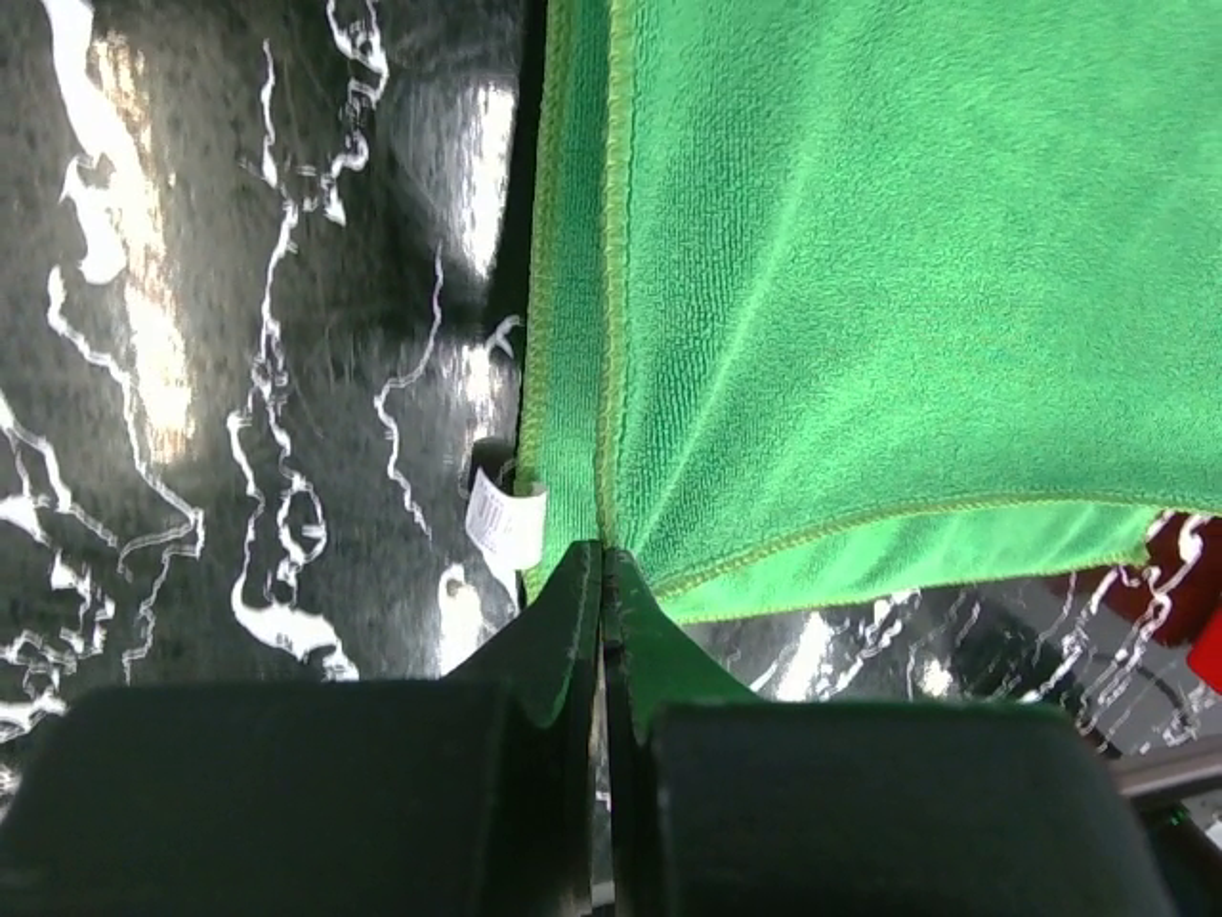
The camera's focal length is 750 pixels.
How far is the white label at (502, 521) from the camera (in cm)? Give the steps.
Real size ≈ 2.2 cm
Endpoints: (466, 512), (542, 531)
Apparent size = sqrt((542 - 466)^2 + (531 - 512)^2) = 78 px
Distance = focal length * real size / apparent size = 750 * 2.2 / 78 = 21.2 cm
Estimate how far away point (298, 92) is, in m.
0.142
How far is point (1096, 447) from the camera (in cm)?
25.0
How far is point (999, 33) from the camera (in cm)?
17.5
